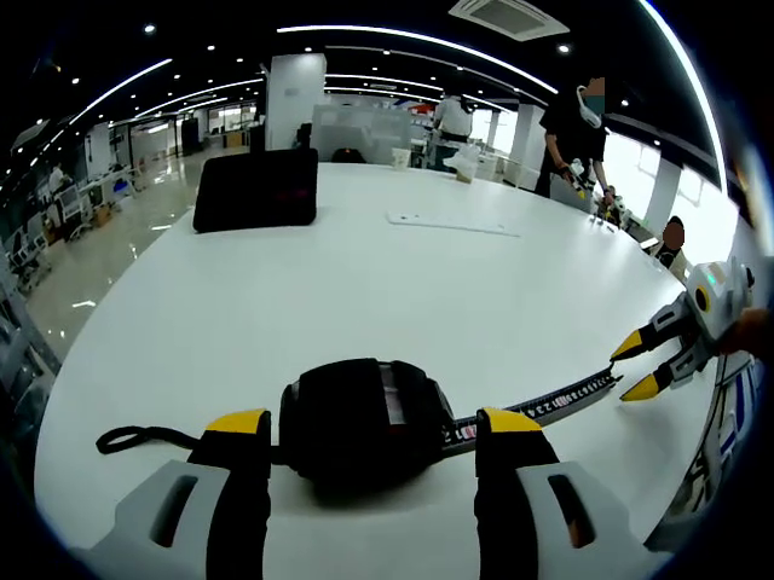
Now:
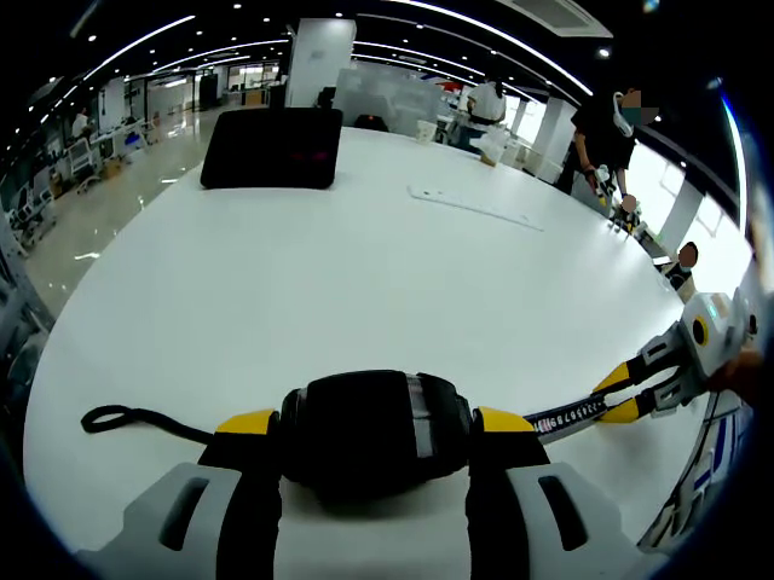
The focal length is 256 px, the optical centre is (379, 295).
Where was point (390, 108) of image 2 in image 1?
[366, 138]
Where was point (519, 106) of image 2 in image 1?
[492, 119]
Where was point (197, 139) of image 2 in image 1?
[183, 184]
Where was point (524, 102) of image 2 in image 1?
[496, 113]
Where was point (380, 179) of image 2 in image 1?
[360, 210]
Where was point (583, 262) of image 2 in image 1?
[565, 259]
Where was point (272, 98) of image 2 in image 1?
[252, 139]
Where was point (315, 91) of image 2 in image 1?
[293, 128]
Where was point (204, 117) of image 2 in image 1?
[188, 162]
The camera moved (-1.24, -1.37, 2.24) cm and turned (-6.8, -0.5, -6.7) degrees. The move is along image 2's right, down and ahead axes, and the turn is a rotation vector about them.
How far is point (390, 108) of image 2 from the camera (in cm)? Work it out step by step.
Match in image 1: (366, 138)
Lens distortion: too large to triangulate
Depth ≈ 87.5 cm
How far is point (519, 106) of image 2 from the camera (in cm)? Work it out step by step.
Match in image 1: (492, 119)
Lens distortion: too large to triangulate
Depth ≈ 432.8 cm
